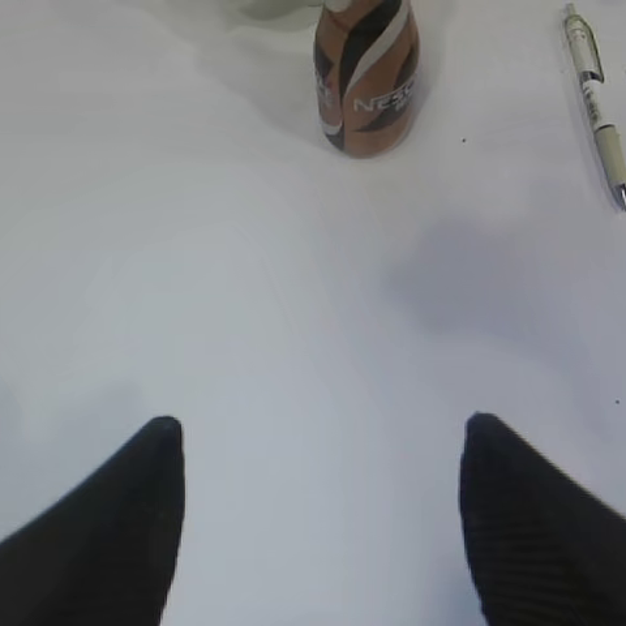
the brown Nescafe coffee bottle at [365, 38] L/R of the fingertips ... Right.
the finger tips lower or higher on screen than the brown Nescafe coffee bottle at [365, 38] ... Lower.
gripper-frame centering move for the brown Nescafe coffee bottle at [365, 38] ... 2.2 cm to the right, 7.5 cm up.
